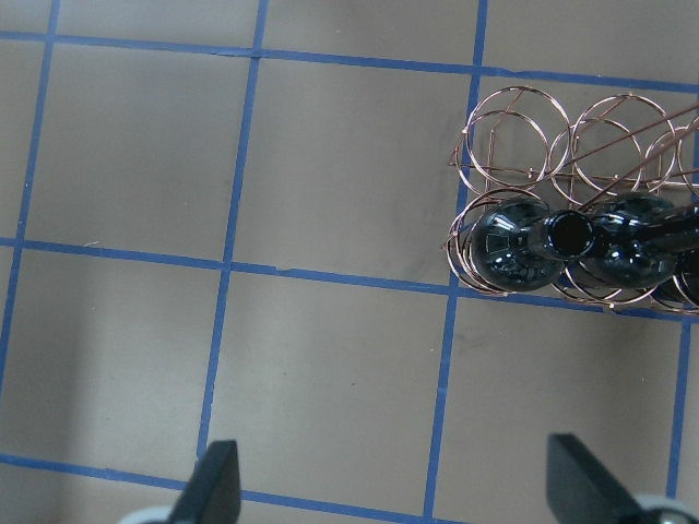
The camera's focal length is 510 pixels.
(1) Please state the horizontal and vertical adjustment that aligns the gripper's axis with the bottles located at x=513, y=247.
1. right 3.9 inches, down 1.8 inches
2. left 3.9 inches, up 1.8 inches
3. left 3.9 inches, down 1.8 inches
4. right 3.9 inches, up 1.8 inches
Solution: 4
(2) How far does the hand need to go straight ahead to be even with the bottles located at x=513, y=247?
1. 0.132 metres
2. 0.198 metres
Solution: 2
